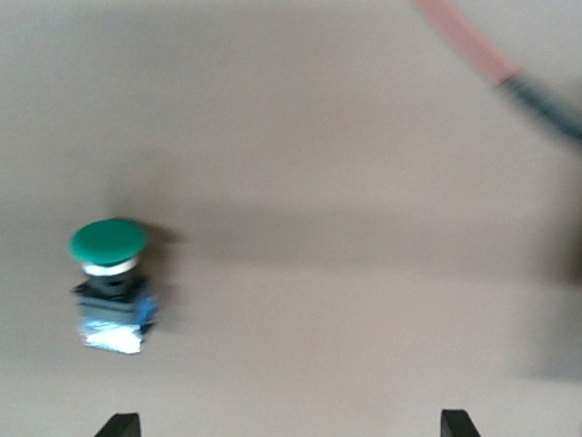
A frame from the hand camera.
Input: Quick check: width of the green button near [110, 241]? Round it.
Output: 4 centimeters
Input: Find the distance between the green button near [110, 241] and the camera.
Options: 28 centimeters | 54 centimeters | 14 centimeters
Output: 28 centimeters
